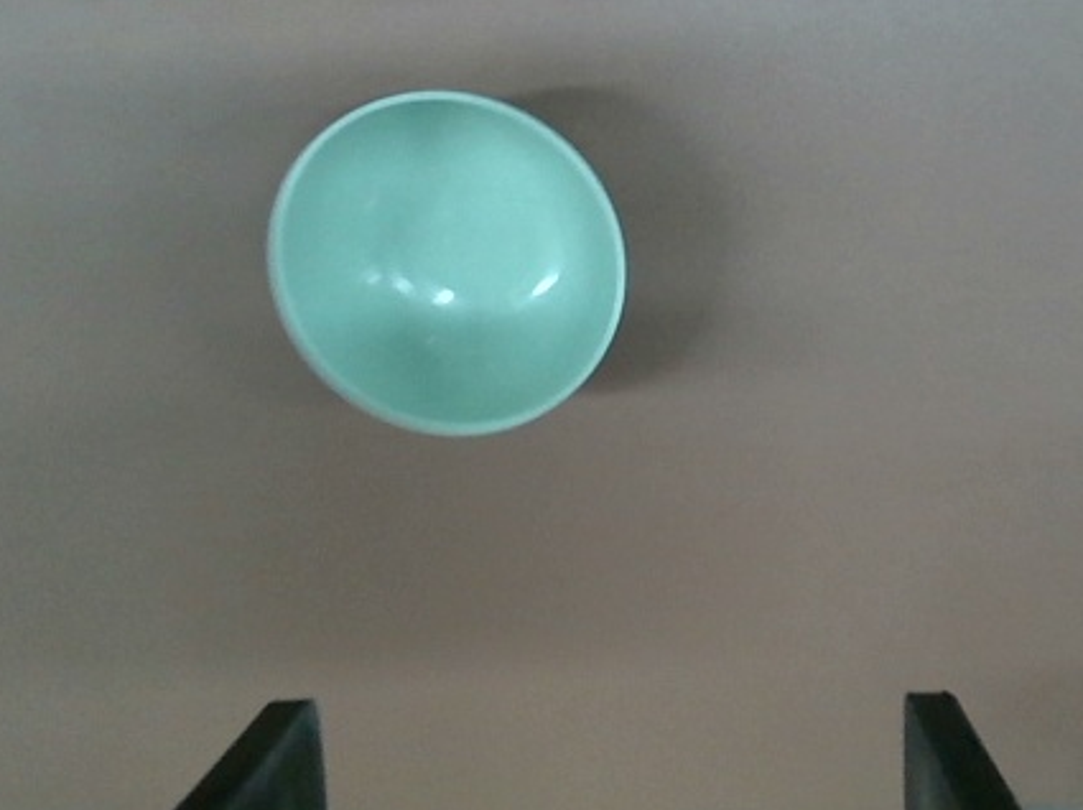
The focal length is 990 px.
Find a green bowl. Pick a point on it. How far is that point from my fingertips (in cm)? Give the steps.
Where the fingertips would meet: pixel (616, 706), depth: about 16.4 cm
Green bowl: pixel (447, 243), depth: about 41.4 cm
Ahead = object depth - fingertip depth = 41.4 - 16.4 = 25.0 cm
Right of the fingertips: about -8.8 cm
Down from the fingertips: about -10.4 cm
Total distance = sqrt(ahead^2 + right^2 + down^2) = sqrt(25.0^2 + (-8.8)^2 + (-10.4)^2) = 28.5 cm
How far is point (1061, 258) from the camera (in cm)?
42.3
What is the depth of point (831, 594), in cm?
48.2
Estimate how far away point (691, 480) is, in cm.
46.3
